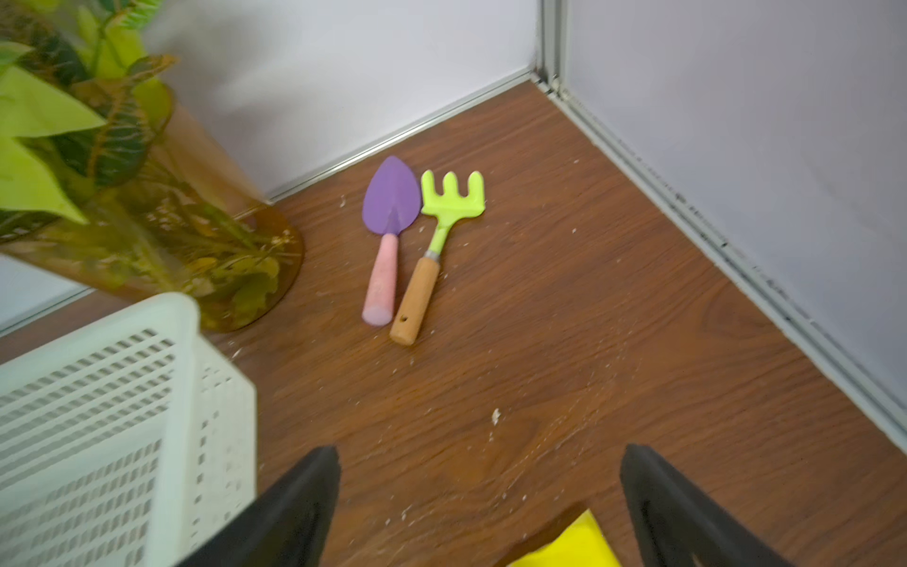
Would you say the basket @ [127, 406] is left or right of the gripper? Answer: left
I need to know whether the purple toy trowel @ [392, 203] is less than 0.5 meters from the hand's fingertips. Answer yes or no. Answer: yes
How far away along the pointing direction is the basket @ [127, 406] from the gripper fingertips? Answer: 5.7 inches
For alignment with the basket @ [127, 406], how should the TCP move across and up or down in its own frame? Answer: left: 12.1 inches, down: 5.1 inches
